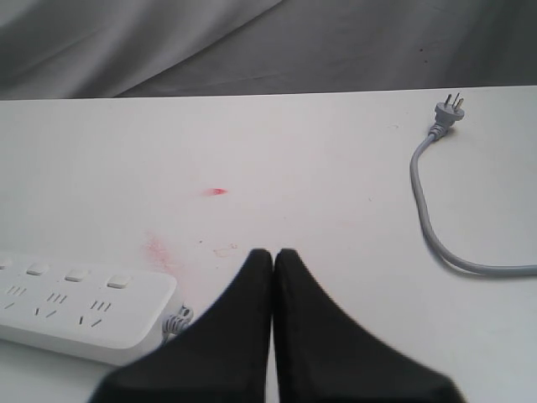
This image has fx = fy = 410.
Should the end effector go left or right so it's aligned with the power strip at x=94, y=312?
Answer: Left.
How far should I advance the hand so its fingertips are level with the power strip at x=94, y=312?
Answer: About 15.9cm.
image from the wrist: is it up or down to get on the power strip at x=94, y=312
Answer: Down.
